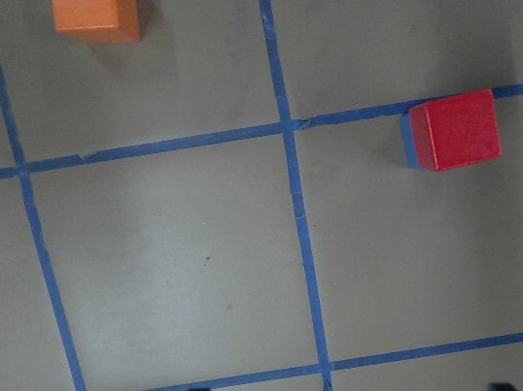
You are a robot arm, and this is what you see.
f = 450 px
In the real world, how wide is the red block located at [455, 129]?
5.0 cm
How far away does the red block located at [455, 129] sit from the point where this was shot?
32.4 cm
